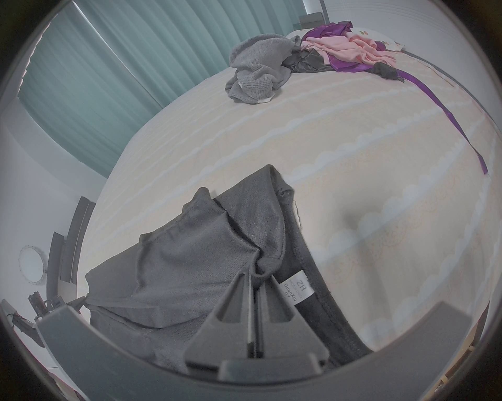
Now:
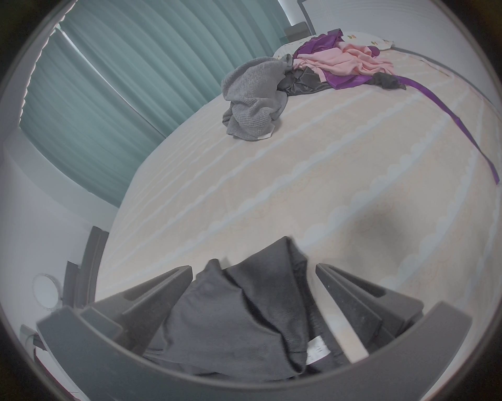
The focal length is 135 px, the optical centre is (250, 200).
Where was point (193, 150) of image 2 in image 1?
[192, 114]
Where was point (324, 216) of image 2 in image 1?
[312, 157]
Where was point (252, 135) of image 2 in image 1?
[253, 97]
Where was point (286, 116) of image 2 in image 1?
[287, 87]
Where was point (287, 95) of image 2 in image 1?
[291, 71]
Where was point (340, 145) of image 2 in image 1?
[332, 109]
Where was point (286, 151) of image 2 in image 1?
[283, 111]
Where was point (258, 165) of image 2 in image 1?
[255, 121]
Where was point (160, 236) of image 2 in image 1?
[150, 188]
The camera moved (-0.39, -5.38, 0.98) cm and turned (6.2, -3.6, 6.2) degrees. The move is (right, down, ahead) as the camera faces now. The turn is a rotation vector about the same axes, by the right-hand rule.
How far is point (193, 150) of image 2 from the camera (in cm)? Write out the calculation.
Match in image 1: (192, 114)
Lens distortion: too large to triangulate
Depth ≈ 39.6 cm
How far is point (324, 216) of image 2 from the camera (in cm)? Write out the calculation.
Match in image 1: (312, 157)
Lens distortion: too large to triangulate
Depth ≈ 12.5 cm
